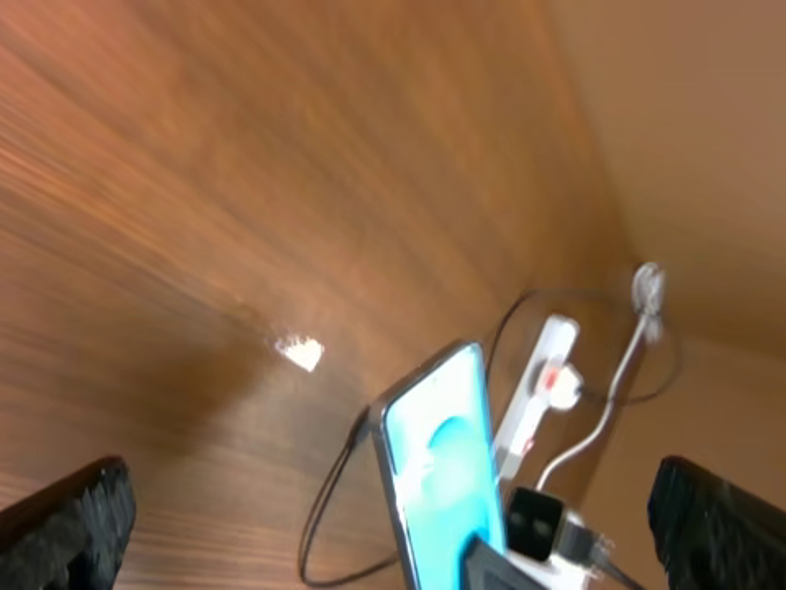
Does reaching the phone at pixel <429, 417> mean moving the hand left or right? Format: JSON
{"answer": "right"}
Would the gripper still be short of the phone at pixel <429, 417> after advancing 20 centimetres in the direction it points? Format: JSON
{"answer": false}
